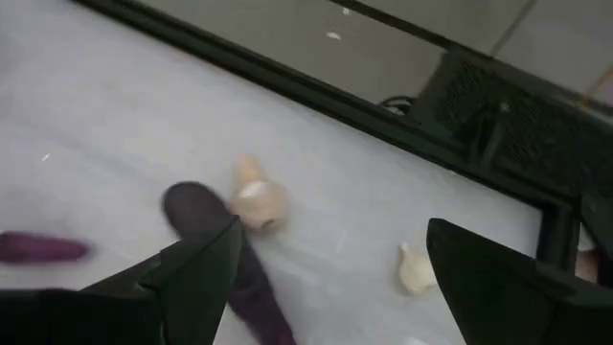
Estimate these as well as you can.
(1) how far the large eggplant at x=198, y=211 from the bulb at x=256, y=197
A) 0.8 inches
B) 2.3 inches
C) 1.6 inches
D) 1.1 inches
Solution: C) 1.6 inches
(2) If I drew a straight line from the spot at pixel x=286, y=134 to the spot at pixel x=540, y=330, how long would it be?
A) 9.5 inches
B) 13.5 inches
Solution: A) 9.5 inches
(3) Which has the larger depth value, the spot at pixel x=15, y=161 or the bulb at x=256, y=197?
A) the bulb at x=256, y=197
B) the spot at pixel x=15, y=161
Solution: B) the spot at pixel x=15, y=161
